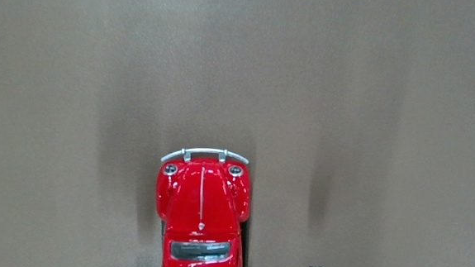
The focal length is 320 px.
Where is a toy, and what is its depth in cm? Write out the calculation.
Pixel: (203, 250)
Edges: (163, 247), (243, 247)
Apparent span = 243 - 163 = 80 px
True span: about 3.7 cm
Distance from the camera = focal length * true span / apparent span = 320 * 3.7 / 80 = 14.8 cm
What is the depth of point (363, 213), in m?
0.175
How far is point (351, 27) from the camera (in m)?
0.162
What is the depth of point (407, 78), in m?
0.166
